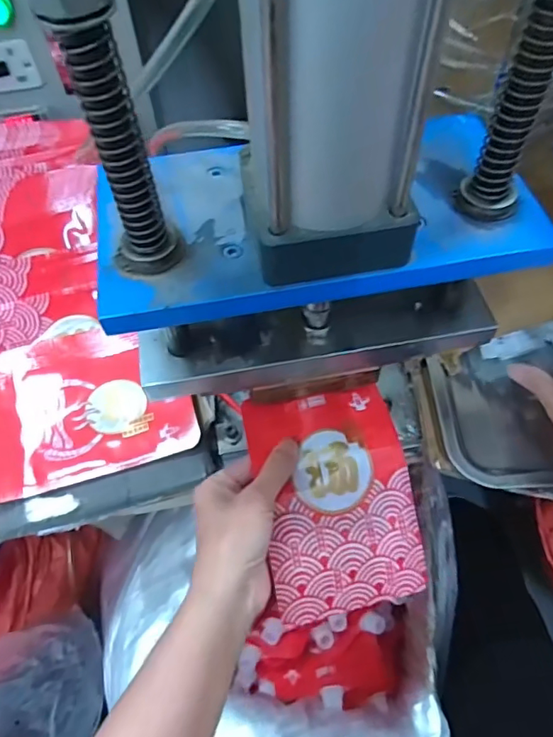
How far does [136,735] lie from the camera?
26.8cm

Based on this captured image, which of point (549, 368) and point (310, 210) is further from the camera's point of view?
point (549, 368)

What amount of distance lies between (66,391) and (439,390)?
32.7 cm

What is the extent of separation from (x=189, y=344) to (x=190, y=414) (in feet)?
0.37

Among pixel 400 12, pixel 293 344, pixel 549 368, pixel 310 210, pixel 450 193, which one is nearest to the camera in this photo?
pixel 400 12

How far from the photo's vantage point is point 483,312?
1.142ft

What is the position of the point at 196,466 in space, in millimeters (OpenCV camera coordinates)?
(-65, 80, 418)

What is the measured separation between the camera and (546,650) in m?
0.52

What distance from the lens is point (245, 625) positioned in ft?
1.04

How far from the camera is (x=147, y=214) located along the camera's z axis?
243mm

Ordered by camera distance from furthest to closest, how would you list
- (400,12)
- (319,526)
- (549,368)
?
(549,368), (319,526), (400,12)

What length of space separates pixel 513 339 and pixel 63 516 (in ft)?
1.36

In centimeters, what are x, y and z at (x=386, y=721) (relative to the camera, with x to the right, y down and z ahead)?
(9.9, 31.9, 46.6)

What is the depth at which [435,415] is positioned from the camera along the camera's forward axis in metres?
0.45

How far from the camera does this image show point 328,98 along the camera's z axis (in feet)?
0.62

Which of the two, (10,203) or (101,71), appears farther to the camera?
(10,203)

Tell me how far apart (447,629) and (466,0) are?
50.9cm

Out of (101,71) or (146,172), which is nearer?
(101,71)

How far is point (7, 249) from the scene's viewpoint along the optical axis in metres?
0.46

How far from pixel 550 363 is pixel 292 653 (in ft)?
1.31

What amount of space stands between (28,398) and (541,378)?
42.8cm

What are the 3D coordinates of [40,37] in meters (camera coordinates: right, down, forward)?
(-0.220, -0.309, 0.480)

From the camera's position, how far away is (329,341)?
0.34 m
